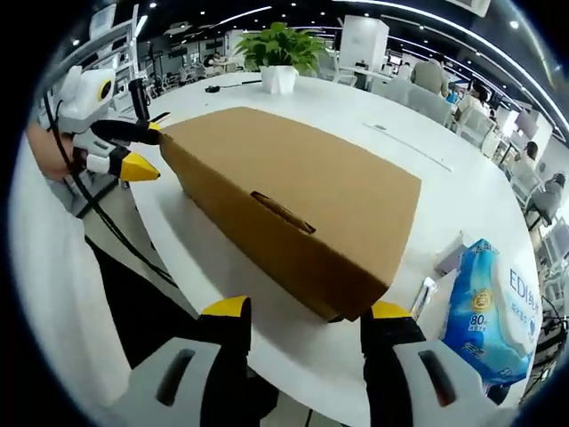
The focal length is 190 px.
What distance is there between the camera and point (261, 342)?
0.476ft

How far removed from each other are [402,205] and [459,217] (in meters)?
0.295

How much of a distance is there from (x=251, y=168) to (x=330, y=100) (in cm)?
67.2

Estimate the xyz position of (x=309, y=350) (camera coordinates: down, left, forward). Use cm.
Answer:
(12.4, -1.1, 14.3)

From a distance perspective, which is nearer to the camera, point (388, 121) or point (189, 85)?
point (388, 121)

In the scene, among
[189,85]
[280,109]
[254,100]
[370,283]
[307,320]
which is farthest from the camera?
[189,85]

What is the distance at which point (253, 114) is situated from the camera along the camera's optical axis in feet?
0.737

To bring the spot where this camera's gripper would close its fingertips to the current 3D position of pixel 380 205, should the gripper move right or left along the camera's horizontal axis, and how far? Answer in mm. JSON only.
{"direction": "right", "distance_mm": 37}

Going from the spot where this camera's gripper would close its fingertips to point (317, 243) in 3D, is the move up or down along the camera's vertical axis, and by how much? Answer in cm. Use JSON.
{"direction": "up", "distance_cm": 4.4}

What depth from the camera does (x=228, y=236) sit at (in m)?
0.204

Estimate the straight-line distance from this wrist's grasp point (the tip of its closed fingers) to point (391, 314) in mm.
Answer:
61

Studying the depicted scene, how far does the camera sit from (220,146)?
0.148m

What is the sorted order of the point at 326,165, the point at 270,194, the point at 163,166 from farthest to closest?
the point at 163,166 → the point at 326,165 → the point at 270,194

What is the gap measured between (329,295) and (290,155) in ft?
0.333

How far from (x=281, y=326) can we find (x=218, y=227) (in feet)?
0.461

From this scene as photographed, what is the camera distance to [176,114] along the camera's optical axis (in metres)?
0.539

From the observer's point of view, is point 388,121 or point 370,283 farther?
point 388,121

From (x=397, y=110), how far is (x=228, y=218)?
2.943 feet

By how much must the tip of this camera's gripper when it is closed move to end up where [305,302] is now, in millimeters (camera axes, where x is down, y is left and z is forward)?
(24, 4, 36)

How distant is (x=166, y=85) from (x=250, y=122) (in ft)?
19.206

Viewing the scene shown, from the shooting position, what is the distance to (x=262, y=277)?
0.189 meters

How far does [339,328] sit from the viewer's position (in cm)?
15.7

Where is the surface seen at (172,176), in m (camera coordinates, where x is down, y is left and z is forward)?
(-0.077, 0.237, 0.291)

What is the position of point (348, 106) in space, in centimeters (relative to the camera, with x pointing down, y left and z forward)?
(-41.3, -19.0, 59.2)

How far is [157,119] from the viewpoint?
1.615 feet

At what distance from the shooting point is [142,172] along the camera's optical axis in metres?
0.139

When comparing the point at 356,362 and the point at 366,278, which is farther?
the point at 356,362
